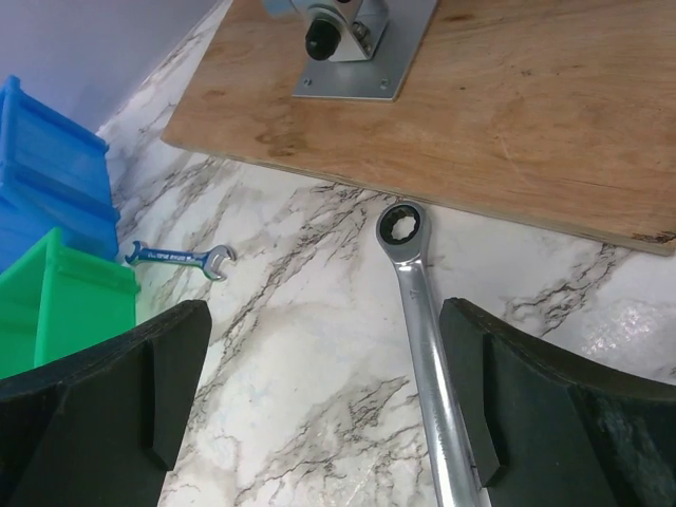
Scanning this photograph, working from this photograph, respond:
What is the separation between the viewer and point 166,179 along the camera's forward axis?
1.395 ft

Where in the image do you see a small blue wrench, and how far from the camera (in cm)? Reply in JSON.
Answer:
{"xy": [177, 256], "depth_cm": 36.5}

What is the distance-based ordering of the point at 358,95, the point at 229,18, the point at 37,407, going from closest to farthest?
the point at 37,407 < the point at 358,95 < the point at 229,18

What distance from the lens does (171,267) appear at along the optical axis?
0.369 metres

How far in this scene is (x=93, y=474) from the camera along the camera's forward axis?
0.081 meters

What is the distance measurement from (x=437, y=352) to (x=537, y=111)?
0.140 m

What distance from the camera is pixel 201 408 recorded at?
295mm

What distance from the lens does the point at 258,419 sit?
0.873 feet

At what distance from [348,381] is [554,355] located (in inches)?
6.51

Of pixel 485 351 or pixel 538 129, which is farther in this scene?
pixel 538 129

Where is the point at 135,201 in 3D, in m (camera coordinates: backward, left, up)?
(-0.443, 0.221, 0.059)

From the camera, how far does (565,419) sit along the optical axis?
0.229ft

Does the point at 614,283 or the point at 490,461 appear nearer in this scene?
the point at 490,461

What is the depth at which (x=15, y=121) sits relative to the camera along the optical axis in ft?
1.358

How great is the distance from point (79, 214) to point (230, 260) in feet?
0.611

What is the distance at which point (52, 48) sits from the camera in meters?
0.490

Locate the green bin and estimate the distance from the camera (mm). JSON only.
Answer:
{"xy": [63, 306], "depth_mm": 311}

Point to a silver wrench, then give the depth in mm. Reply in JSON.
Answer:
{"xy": [423, 349], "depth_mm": 220}

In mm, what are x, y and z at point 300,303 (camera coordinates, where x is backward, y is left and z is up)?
(-279, 27, -32)

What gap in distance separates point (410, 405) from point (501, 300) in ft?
0.237
